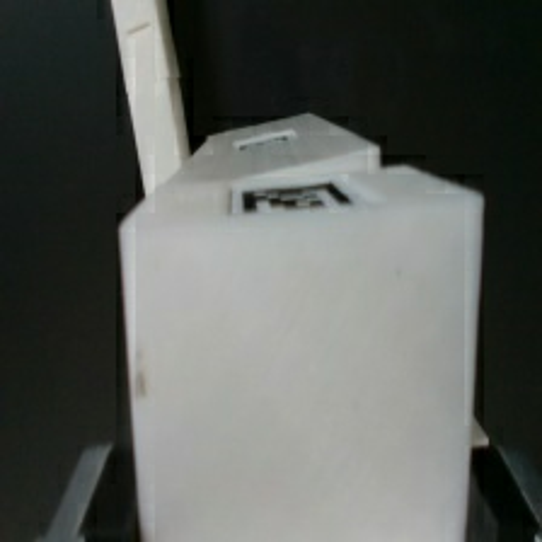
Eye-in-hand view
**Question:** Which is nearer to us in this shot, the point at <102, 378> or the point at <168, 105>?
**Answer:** The point at <168, 105>

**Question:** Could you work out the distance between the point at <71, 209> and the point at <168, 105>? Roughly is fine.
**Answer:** 8 centimeters

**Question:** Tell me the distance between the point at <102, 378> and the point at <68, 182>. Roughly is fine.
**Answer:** 7 centimeters

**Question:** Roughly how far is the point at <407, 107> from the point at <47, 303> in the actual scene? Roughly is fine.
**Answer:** 22 centimeters

